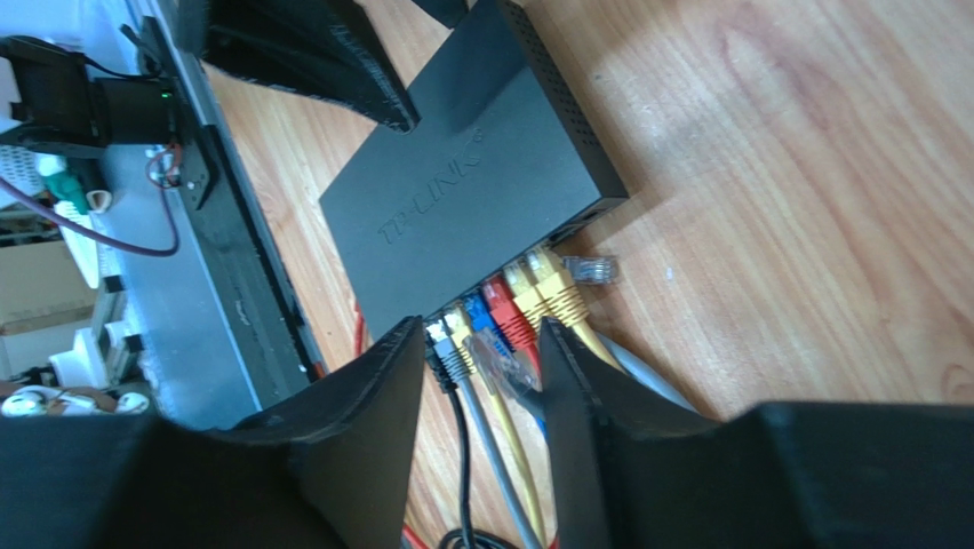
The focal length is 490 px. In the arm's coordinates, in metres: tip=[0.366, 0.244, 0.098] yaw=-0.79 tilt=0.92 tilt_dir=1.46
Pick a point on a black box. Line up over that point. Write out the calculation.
Black box: at (461, 191)
Spot straight below the gripper: (601, 280)
Offset right in the image ≈ -0.059 m
Offset up in the image ≈ 0.037 m
Image right, in the arm's axes = (cos(yaw), sin(yaw)) = (cos(-0.79), sin(-0.79)) = (0.704, -0.710)
Image up, in the arm's axes = (-sin(yaw), cos(yaw)) = (0.710, 0.704)
Move = offset right × image right + offset up × image up = -0.059 × (0.704, -0.710) + 0.037 × (0.710, 0.704) = (-0.015, 0.068) m
Goal = tip + move = (0.366, 0.244) + (-0.015, 0.068) = (0.351, 0.312) m
Length of the move = √((-0.015)² + 0.068²) = 0.070 m
Lined up to begin with (within 0.02 m)? 0.070 ≥ 0.02, so no
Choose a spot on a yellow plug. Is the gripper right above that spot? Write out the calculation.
Yellow plug: at (556, 286)
Spot straight below the gripper: (601, 280)
Offset right in the image ≈ -0.012 m
Offset up in the image ≈ -0.001 m
Image right, in the arm's axes = (cos(yaw), sin(yaw)) = (cos(-0.79), sin(-0.79)) = (0.704, -0.710)
Image up, in the arm's axes = (-sin(yaw), cos(yaw)) = (0.710, 0.704)
Move = offset right × image right + offset up × image up = -0.012 × (0.704, -0.710) + (-0.001) × (0.710, 0.704) = (-0.009, 0.008) m
Goal = tip + move = (0.366, 0.244) + (-0.009, 0.008) = (0.357, 0.252) m
Length of the move = √((-0.009)² + 0.008²) = 0.012 m
Lined up (within 0.02 m)? 0.012 < 0.02, so yes
